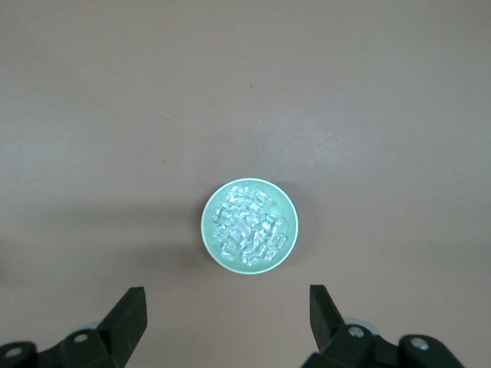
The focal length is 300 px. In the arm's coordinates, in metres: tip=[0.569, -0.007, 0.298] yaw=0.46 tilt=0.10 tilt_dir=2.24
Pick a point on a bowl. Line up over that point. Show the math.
Bowl: at (209, 222)
Where the gripper would land: (242, 222)
Error right in the image ≈ -0.047 m
Error up in the image ≈ 0.001 m
Image right, in the arm's axes = (cos(yaw), sin(yaw)) = (cos(0.46), sin(0.46)) = (0.896, 0.444)
Image up, in the arm's axes = (-sin(yaw), cos(yaw)) = (-0.444, 0.896)
Move = error right · image right + error up · image up = -0.047 · (0.896, 0.444) + 0.001 · (-0.444, 0.896) = (-0.043, -0.020) m
Target = tip + move = (0.569, -0.007) + (-0.043, -0.020) = (0.526, -0.027) m
Length of the move = √((-0.043)² + (-0.020)²) = 0.047 m
Lined up before the move (within 0.02 m)? 0.047 ≥ 0.02, so no
